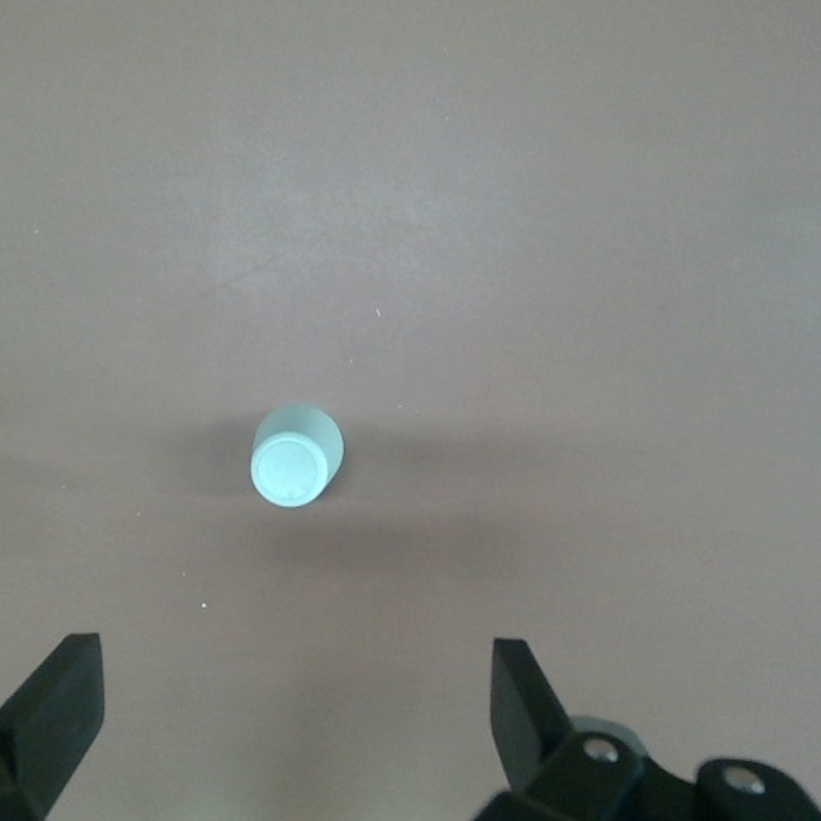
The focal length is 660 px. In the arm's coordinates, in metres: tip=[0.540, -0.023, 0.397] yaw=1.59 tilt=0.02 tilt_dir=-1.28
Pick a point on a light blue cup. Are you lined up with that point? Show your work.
Light blue cup: at (300, 443)
Going straight down, the gripper lands at: (340, 426)
Gap right in the image ≈ -0.027 m
Gap up in the image ≈ 0.000 m
Image right, in the arm's axes = (cos(yaw), sin(yaw)) = (cos(1.59), sin(1.59)) = (-0.019, 1.000)
Image up, in the arm's axes = (-sin(yaw), cos(yaw)) = (-1.000, -0.019)
Move = gap right × image right + gap up × image up = -0.027 × (-0.019, 1.000) + 0.000 × (-1.000, -0.019) = (0.001, -0.027) m
New position = tip + move = (0.540, -0.023) + (0.001, -0.027) = (0.541, -0.050) m
Length of the move = √(0.001² + (-0.027)²) = 0.027 m
Lined up (within 0.02 m)? 0.027 ≥ 0.02, so no
